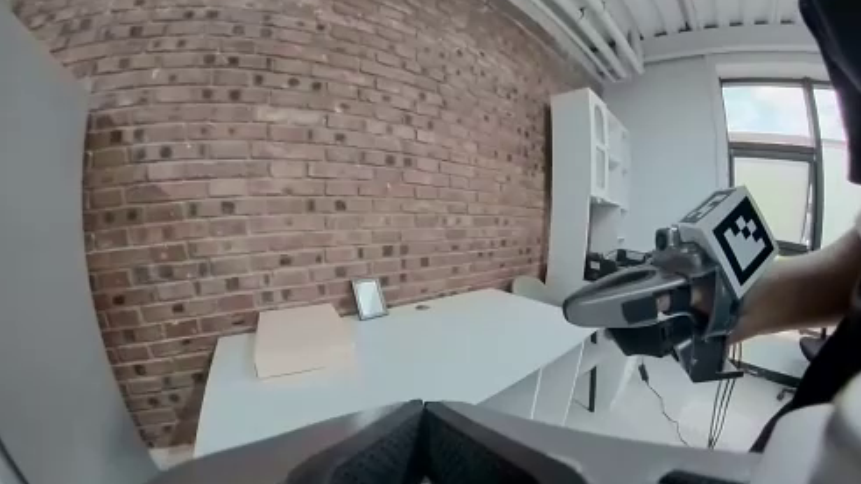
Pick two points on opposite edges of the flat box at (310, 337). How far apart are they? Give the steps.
Real size: about 23.6 cm
Opposite edges: (254, 346), (350, 331)
Size in pixels = sqrt((350 - 254)^2 + (346 - 331)^2) = 97 px
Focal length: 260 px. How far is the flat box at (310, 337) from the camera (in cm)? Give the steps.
Distance = focal length * real size / size in pixels = 260 * 23.6 / 97 = 63.3 cm
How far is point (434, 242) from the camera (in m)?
1.129
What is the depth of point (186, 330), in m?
0.643
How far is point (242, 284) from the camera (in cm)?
73.0
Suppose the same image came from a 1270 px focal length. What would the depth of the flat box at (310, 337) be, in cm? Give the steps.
Distance = focal length * real size / size in pixels = 1270 * 23.6 / 97 = 309.0 cm
